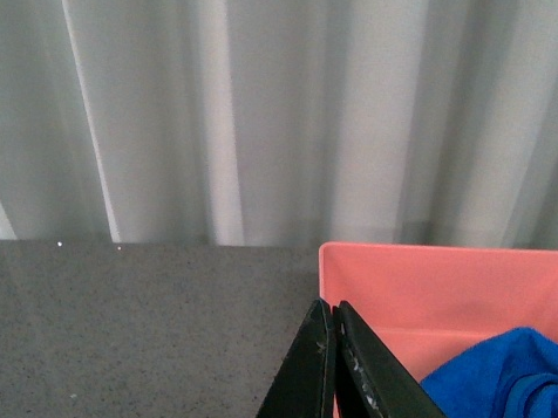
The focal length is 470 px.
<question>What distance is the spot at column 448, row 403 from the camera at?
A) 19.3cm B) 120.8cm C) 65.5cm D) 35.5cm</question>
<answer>D</answer>
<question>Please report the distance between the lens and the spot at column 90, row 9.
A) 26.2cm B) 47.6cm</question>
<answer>B</answer>
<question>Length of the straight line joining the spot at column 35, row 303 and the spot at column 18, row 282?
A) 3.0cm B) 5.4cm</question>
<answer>B</answer>
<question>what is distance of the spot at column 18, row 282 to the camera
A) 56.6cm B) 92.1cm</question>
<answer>A</answer>
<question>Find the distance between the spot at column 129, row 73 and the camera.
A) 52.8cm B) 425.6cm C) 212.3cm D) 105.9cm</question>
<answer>A</answer>
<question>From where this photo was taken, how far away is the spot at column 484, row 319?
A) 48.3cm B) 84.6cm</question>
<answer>A</answer>
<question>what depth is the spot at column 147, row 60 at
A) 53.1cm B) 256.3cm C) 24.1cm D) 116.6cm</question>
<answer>A</answer>
